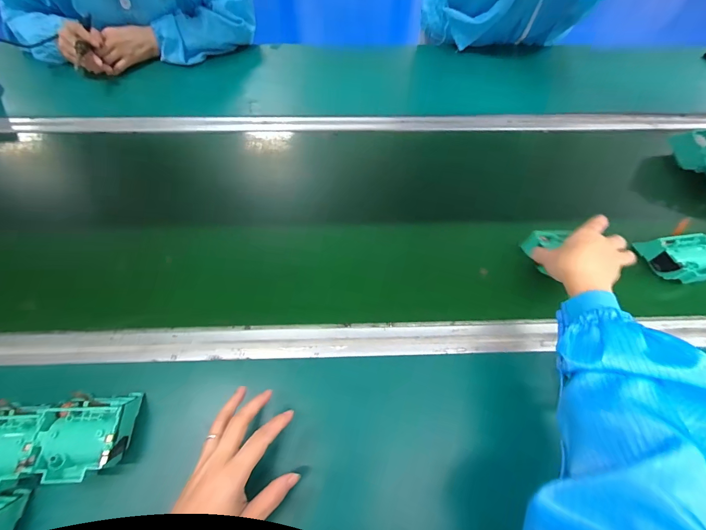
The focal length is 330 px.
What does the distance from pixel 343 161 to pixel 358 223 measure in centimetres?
16.3

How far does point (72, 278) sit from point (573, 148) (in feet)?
4.714

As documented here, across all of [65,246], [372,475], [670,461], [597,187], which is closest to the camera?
[670,461]

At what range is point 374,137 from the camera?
2.503 ft

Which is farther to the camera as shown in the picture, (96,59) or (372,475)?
(96,59)

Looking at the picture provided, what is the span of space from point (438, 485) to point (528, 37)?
0.977m

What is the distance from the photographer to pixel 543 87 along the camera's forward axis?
76.4 cm

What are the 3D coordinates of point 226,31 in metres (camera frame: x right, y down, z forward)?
(-0.290, -0.538, 0.752)

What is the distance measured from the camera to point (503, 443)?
44.4 cm

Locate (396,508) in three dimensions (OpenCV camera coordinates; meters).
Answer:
(0.061, 0.340, 0.459)

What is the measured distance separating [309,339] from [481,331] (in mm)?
226

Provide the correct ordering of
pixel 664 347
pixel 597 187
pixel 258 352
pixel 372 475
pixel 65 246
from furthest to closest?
pixel 65 246, pixel 597 187, pixel 372 475, pixel 258 352, pixel 664 347

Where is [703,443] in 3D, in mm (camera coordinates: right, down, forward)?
(289, 147, 272)

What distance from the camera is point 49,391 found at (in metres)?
0.420

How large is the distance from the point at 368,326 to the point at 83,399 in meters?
0.336

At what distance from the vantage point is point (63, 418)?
34.4 cm

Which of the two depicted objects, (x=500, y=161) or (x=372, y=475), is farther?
(x=500, y=161)

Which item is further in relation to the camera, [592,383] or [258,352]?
[258,352]

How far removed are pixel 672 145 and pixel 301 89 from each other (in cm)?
84.9

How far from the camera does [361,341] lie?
1.363ft

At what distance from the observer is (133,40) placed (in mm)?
721

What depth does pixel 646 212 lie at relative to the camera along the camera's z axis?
0.631m

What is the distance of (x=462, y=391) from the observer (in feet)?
1.551
